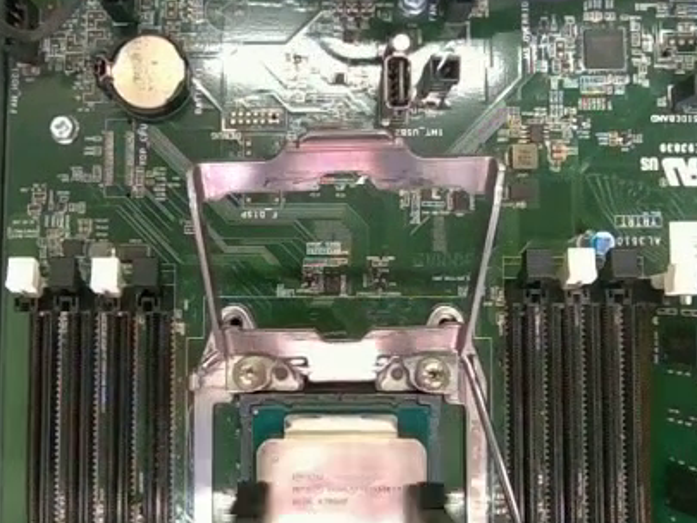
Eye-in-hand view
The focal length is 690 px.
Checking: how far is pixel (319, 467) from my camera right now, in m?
0.167 m

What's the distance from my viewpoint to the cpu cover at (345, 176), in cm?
17.9 cm

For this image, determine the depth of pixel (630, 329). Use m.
0.179 m

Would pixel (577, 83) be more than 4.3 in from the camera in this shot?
yes

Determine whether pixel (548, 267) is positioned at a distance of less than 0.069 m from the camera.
no

